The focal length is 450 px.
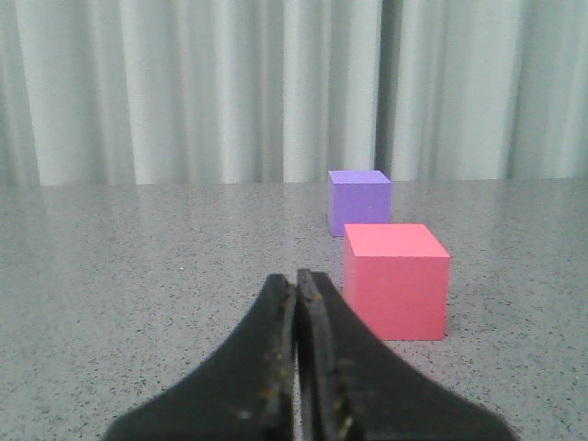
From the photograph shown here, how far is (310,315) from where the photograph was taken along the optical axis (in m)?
0.095

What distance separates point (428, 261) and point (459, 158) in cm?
50.5

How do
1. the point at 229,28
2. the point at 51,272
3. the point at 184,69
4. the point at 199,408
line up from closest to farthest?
the point at 199,408 → the point at 51,272 → the point at 229,28 → the point at 184,69

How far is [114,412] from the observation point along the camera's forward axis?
24.8 centimetres

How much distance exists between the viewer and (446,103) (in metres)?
0.725

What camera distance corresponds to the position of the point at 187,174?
0.743 m

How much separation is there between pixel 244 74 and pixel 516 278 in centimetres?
47.1

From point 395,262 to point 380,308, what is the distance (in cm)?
3.4

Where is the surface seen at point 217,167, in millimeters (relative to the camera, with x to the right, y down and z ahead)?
(-125, -52, 725)

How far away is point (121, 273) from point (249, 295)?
126 mm

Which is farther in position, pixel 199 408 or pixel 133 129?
pixel 133 129

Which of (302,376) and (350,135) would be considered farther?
(350,135)

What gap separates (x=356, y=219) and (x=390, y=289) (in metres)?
0.196

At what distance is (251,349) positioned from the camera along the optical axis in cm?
7.9

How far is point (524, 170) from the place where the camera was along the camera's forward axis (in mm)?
761

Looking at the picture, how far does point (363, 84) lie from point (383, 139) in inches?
3.94

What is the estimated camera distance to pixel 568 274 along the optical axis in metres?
0.397

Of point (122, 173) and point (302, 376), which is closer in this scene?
point (302, 376)

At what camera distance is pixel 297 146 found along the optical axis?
0.704 metres

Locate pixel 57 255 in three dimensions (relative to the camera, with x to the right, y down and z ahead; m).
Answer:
(-0.232, 0.054, 0.443)

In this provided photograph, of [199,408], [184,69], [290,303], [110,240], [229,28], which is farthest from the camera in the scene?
[184,69]

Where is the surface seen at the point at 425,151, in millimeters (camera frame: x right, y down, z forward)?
(214, -80, 739)

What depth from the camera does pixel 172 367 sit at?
27.5 cm
